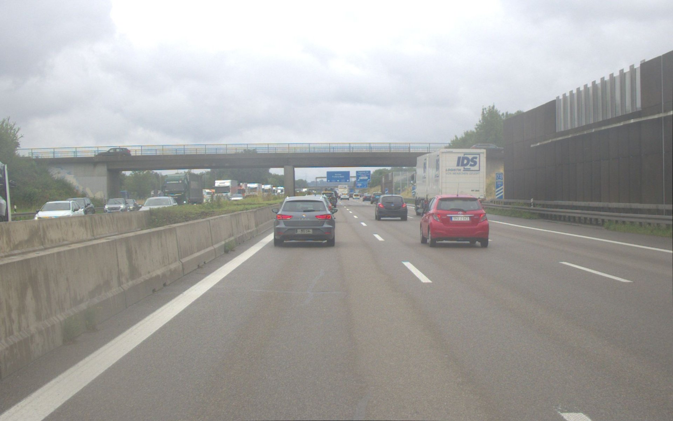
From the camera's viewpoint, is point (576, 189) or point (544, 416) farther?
point (576, 189)

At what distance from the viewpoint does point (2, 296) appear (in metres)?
9.67

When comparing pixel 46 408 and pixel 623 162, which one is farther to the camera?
pixel 623 162

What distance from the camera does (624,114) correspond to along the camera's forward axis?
194 feet

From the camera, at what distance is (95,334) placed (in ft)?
41.0

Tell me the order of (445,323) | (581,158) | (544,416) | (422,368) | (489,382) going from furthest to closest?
(581,158) > (445,323) > (422,368) > (489,382) > (544,416)

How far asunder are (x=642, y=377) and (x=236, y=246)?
67.5 ft

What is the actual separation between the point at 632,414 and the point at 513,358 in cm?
293

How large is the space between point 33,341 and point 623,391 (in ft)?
16.2

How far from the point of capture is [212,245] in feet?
82.7

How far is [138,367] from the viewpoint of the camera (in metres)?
10.3

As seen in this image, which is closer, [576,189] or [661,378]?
[661,378]

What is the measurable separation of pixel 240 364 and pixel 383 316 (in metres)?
4.51

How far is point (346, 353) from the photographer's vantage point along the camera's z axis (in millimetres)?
11309

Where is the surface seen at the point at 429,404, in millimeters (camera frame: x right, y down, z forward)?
(693, 1433, 8743)

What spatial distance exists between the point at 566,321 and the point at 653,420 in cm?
626

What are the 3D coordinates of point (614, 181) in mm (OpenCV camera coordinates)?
(14061, -1246, 60144)

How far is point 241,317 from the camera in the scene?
47.0ft

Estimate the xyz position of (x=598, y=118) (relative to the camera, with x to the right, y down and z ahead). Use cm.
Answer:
(1430, -469, 6504)

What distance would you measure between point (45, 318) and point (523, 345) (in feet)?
15.3

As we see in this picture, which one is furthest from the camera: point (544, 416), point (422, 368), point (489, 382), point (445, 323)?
point (445, 323)

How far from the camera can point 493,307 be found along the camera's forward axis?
15.9 meters

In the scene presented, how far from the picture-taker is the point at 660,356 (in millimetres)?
11379
